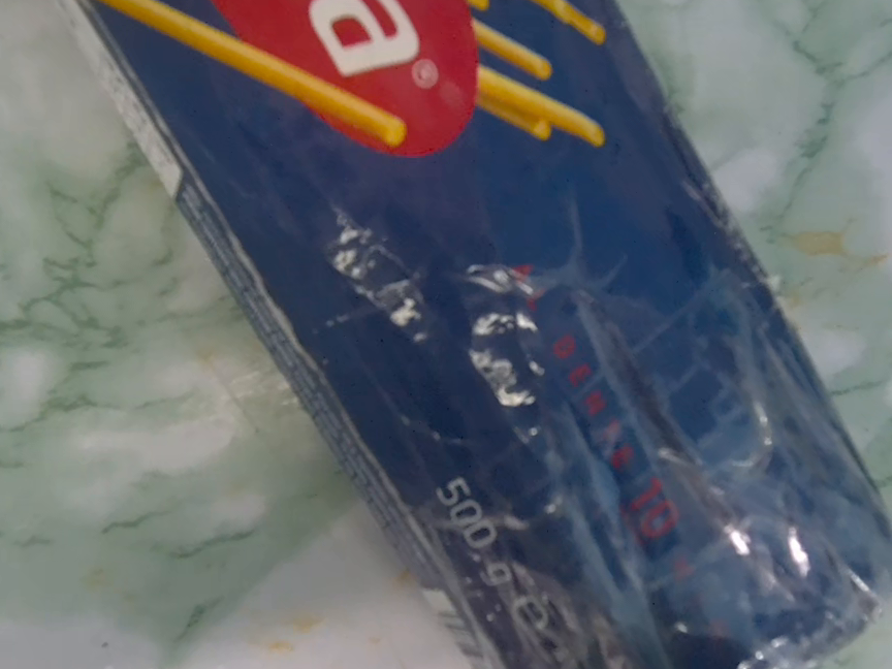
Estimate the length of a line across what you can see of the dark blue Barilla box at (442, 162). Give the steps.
Actual size: about 6.8 cm
Edge pixels: (234, 291), (637, 42)
Apparent size = sqrt((637 - 234)^2 + (291 - 42)^2) = 474 px
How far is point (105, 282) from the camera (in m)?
0.128
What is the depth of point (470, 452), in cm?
9.1
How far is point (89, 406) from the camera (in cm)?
12.8
